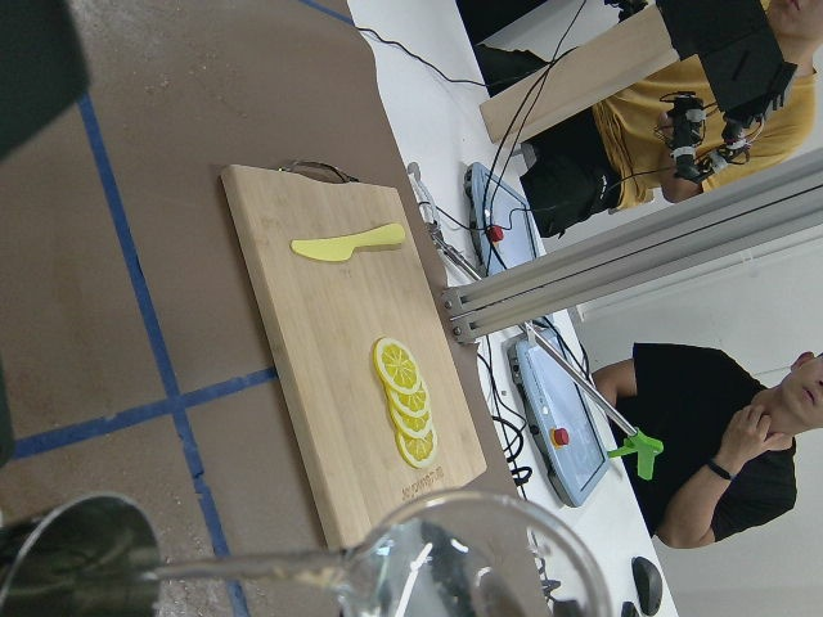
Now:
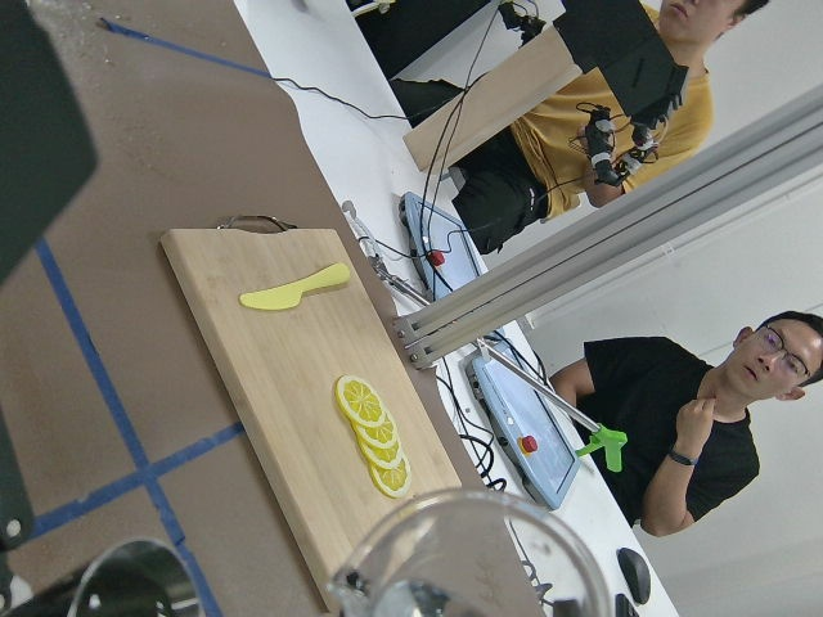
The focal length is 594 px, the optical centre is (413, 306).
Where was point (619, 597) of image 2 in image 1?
[626, 604]
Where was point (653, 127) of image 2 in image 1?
[747, 126]
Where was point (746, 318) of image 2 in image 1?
[808, 343]
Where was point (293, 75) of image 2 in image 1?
[377, 26]
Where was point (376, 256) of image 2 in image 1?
[434, 223]
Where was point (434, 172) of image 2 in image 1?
[505, 146]
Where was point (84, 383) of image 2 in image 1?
[126, 305]
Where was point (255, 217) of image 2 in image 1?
[317, 165]
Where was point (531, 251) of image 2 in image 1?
[597, 238]
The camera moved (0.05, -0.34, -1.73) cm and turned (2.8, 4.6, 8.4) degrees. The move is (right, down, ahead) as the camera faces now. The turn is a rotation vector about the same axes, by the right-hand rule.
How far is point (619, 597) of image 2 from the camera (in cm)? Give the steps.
In image 1: (626, 604)
Lens distortion: small
Corrected for the turn = (626, 604) rotated by (-2.8, -4.6, -8.4) degrees = (621, 601)
Shift in y = 601 - 597 = 4 px, too small to triangulate
Estimated depth ≈ 112.2 cm
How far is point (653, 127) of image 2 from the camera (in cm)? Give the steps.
In image 1: (747, 126)
Lens distortion: small
Corrected for the turn = (747, 126) rotated by (-2.8, -4.6, -8.4) degrees = (657, 123)
Shift in x = 657 - 653 = 4 px, too small to triangulate
Estimated depth ≈ 118.2 cm
